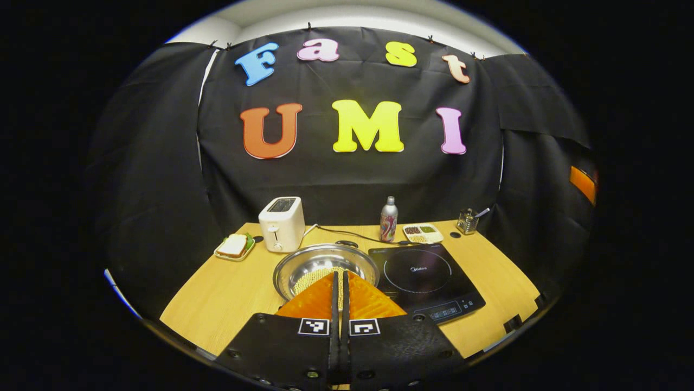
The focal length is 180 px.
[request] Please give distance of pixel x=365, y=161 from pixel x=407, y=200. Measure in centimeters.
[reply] Approx. 30.7 cm.
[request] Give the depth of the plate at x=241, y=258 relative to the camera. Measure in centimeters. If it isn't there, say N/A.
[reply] Approx. 47.3 cm.
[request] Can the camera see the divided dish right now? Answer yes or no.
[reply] Yes.
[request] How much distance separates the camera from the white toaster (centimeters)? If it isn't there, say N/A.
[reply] Approx. 51.2 cm.
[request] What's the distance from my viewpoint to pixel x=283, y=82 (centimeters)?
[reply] Approx. 63.0 cm.
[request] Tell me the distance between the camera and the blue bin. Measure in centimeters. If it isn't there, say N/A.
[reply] N/A
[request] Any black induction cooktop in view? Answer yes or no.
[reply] Yes.
